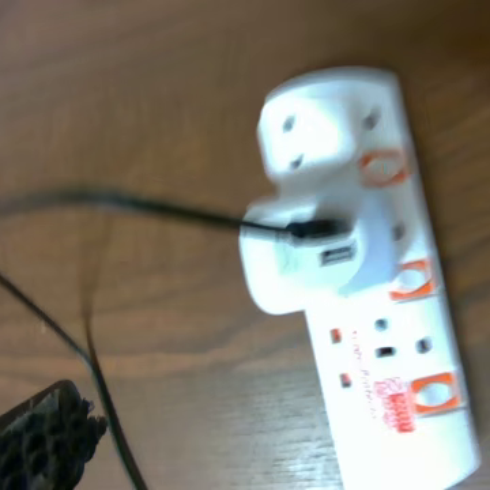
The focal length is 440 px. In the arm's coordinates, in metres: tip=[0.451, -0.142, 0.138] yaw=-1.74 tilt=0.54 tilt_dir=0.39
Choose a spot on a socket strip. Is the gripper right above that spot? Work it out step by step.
Socket strip: at (335, 138)
Spot straight below the gripper: (367, 323)
Error right in the image ≈ -0.015 m
Error up in the image ≈ 0.088 m
Image right, in the arm's axes = (cos(yaw), sin(yaw)) = (cos(-1.74), sin(-1.74)) = (-0.168, -0.986)
Image up, in the arm's axes = (-sin(yaw), cos(yaw)) = (0.986, -0.168)
Move = error right × image right + error up × image up = -0.015 × (-0.168, -0.986) + 0.088 × (0.986, -0.168) = (0.089, 0.000) m
Target = tip + move = (0.451, -0.142) + (0.089, 0.000) = (0.540, -0.142) m
Distance to move = √(0.089² + 0.000²) = 0.089 m
Lined up (within 0.02 m)? 0.089 ≥ 0.02, so no
